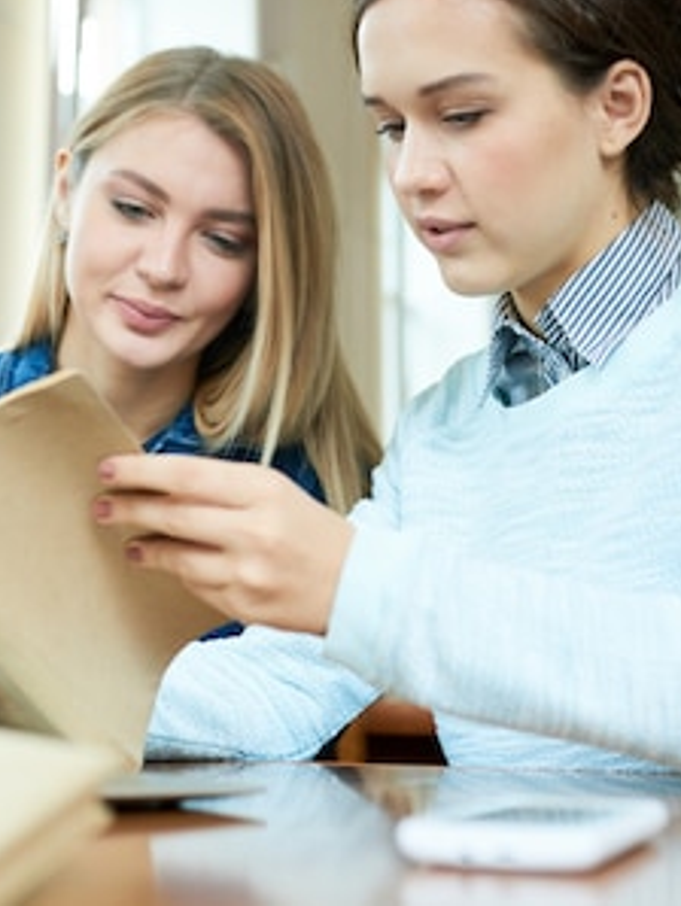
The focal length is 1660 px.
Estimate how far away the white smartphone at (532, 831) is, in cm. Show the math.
Opposite edges: (394, 829), (666, 827)
True size parallel to the image plane ≈ 9.6 cm
Size in the image = sqrt((666 - 394)^2 + (829 - 827)^2) = 272 px
Depth = focal length * true size / size in the image = 1660 * 9.6 / 272 = 58.6 cm
